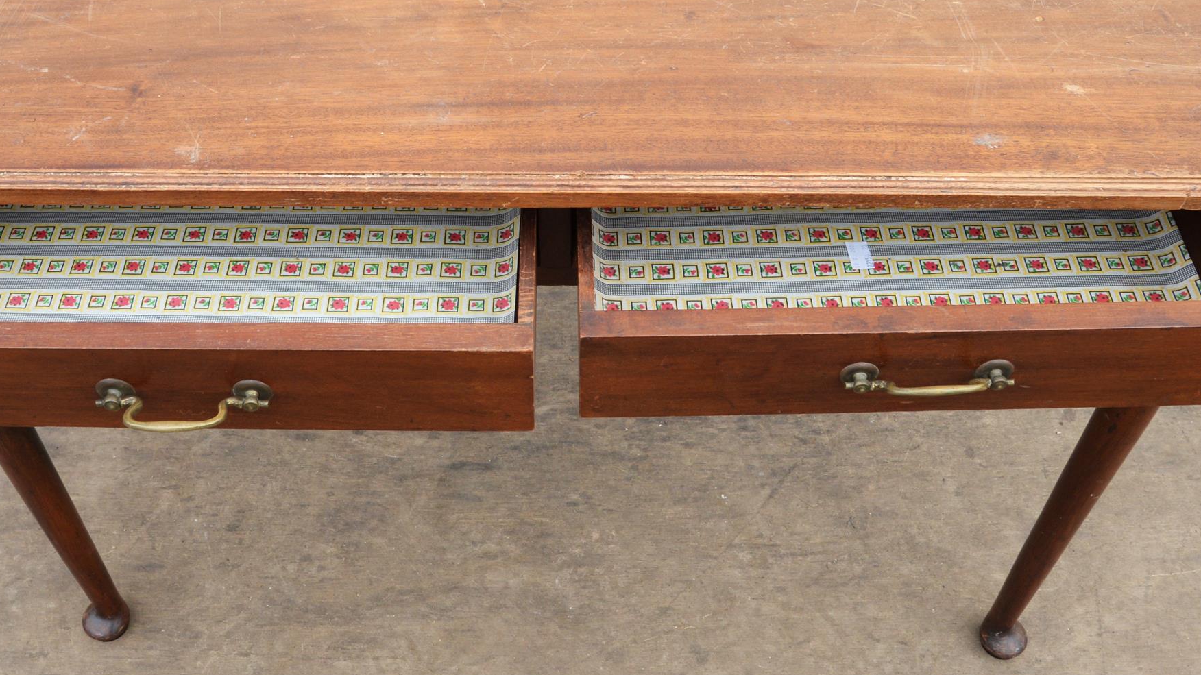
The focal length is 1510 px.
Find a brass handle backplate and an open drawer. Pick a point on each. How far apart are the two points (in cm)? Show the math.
Brass handle backplate: pixel (132, 405), depth ≈ 109.4 cm
Open drawer: pixel (167, 360), depth ≈ 106.6 cm
Offset across the image ≈ 4.8 cm
Depth offset = 109.4 - 106.6 = 2.8 cm
Distance = sqrt(offset across the image^2 + depth offset^2) = sqrt(4.8^2 + 2.8^2) = 5.6 cm
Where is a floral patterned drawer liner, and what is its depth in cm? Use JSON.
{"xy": [222, 265], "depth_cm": 121.9}
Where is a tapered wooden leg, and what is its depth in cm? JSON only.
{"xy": [1061, 521], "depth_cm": 130.7}
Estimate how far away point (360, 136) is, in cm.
107.0
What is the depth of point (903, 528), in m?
1.607
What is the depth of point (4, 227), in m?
1.235
